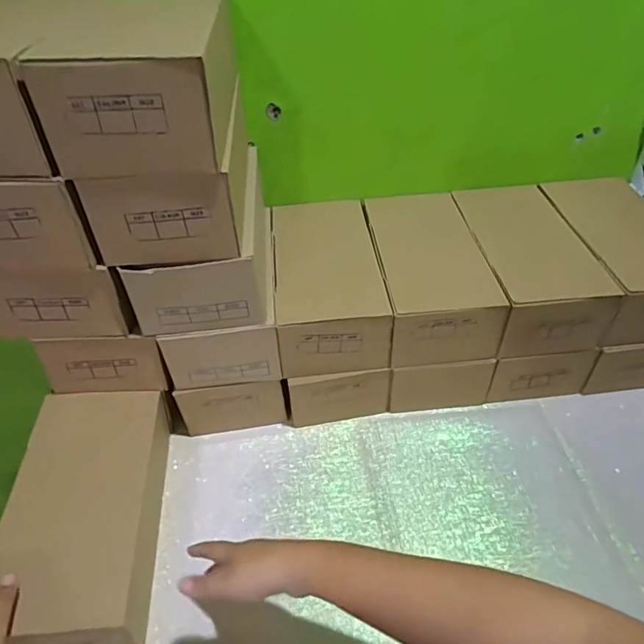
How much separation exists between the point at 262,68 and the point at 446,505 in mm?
609

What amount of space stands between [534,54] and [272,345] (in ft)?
1.704

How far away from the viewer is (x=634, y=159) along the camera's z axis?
0.771 meters

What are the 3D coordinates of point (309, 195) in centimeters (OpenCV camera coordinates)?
(-1.9, -19.7, 77.0)

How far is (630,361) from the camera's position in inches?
26.60

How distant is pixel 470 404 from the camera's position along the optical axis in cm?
73.2

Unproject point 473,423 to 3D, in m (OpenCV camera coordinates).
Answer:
(0.216, 0.145, 0.705)

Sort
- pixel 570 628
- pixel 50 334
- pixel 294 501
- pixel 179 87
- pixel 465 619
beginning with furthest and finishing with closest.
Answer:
1. pixel 294 501
2. pixel 50 334
3. pixel 179 87
4. pixel 465 619
5. pixel 570 628

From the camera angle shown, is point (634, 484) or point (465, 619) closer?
point (465, 619)

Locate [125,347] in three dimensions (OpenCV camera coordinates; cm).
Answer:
(-23.4, 3.0, 58.8)

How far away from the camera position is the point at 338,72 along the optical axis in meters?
0.668

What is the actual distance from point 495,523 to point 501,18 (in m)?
0.633

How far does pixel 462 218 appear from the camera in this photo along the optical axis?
2.393ft

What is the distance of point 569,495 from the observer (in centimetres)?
62.6

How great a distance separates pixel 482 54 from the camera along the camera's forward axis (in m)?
0.651

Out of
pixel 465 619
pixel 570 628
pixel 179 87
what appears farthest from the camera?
pixel 179 87

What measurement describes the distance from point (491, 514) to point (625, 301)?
1.017ft

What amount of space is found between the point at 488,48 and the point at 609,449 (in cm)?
55.9

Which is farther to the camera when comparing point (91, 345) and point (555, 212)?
point (555, 212)

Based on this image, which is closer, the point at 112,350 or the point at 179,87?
the point at 179,87

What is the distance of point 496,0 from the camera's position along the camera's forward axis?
0.612 m

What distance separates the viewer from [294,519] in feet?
2.011

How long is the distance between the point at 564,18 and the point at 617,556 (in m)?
0.667
